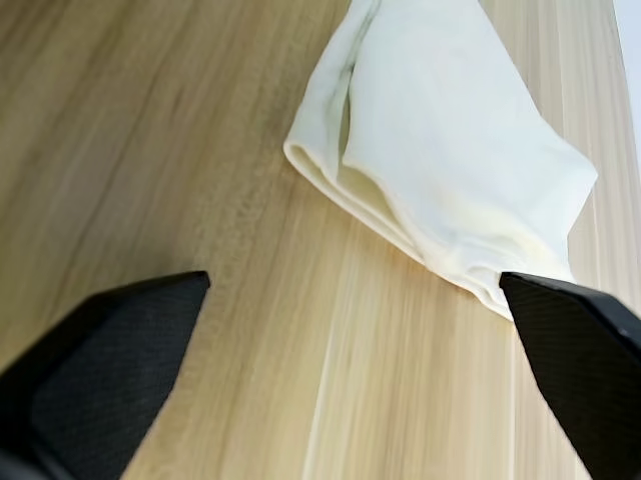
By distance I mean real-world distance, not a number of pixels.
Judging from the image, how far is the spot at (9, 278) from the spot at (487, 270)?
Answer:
~20.1 cm
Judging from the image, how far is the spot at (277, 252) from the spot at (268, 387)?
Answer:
~5.5 cm
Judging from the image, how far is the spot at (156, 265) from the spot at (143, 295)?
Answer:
~4.1 cm
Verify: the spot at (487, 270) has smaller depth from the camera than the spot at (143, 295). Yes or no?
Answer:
No
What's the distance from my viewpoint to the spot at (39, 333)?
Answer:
~8.5 cm
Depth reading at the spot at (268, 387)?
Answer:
~12.1 cm
